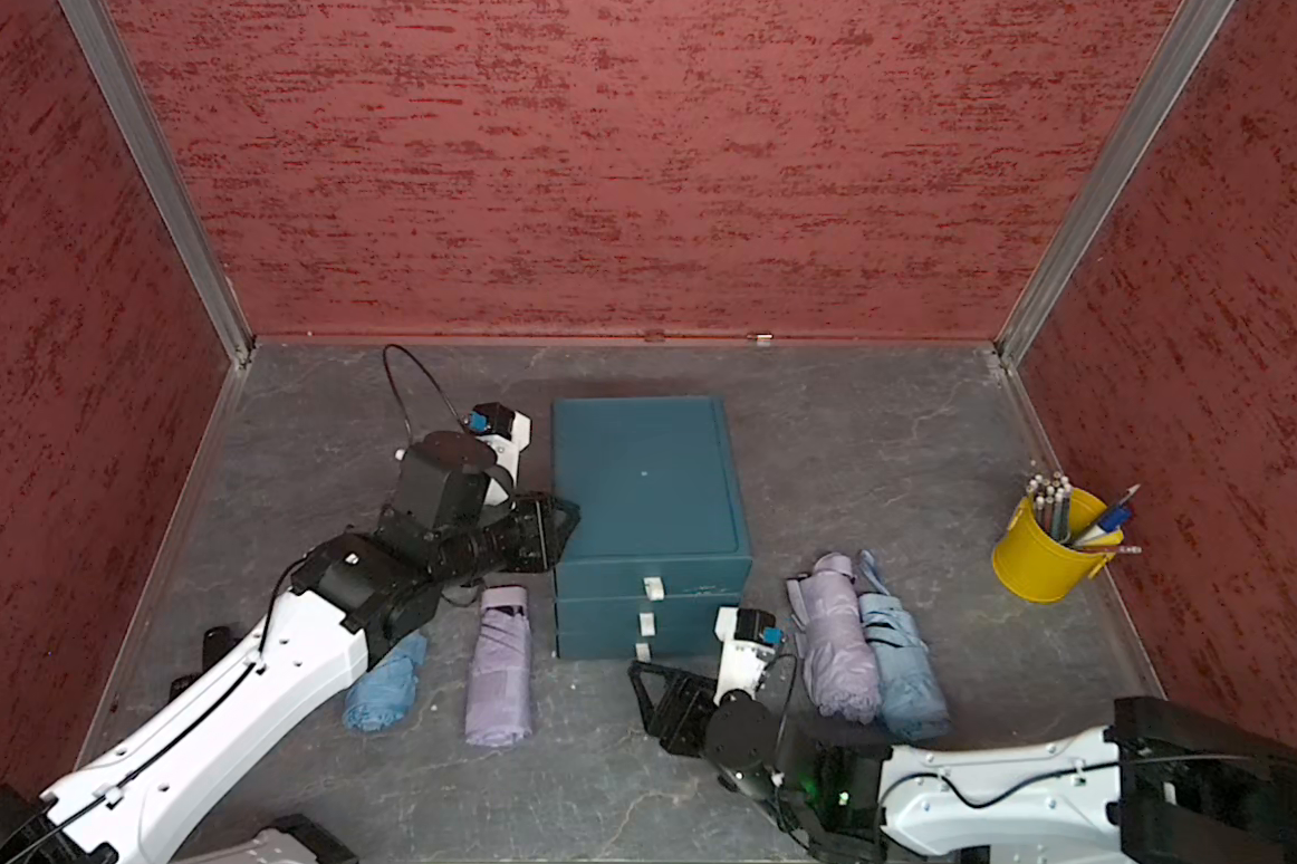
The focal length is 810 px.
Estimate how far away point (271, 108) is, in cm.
97.5
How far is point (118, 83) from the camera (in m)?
0.924
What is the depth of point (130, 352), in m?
0.984
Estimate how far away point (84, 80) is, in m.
0.907
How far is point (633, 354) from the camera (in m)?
1.225
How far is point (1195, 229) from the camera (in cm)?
90.4
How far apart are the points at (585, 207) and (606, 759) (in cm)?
68.2
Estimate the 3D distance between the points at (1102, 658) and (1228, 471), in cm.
24.9
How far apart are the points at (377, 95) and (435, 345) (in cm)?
39.6
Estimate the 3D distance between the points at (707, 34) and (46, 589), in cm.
91.9
